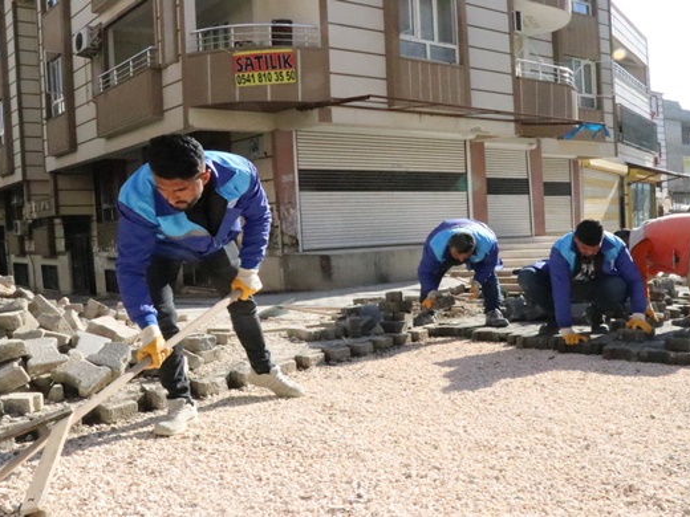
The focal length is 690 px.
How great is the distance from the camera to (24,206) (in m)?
19.4

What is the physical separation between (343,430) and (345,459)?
0.47 m

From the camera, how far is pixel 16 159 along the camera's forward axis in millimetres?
19160

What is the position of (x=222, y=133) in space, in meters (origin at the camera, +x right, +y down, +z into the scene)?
(-2.31, -2.37, 13.18)

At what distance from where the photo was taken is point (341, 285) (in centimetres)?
1192

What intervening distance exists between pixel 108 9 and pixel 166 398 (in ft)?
39.5

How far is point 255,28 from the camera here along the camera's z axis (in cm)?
1198

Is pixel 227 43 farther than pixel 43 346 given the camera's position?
Yes

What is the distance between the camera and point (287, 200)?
12.2 m

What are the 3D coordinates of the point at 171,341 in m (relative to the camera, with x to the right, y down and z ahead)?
(-0.86, 0.41, 3.51)

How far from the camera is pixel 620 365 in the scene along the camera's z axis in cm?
495

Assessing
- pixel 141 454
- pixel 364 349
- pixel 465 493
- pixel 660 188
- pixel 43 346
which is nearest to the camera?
pixel 465 493

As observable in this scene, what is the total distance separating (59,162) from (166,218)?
50.3 ft

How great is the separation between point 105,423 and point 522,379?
8.60ft

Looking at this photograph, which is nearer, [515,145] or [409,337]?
[409,337]

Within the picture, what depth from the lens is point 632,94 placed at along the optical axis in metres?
23.3

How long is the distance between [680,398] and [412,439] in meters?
1.77

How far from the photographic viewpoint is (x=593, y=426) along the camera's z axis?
3434 mm

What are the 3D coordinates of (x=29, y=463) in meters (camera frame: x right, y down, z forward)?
(-1.42, 0.92, 3.21)

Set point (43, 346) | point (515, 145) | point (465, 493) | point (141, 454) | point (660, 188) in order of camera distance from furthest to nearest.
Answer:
point (660, 188), point (515, 145), point (43, 346), point (141, 454), point (465, 493)

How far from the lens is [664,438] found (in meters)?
3.21

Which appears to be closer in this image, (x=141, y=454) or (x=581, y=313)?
(x=141, y=454)

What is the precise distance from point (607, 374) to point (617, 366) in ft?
1.02
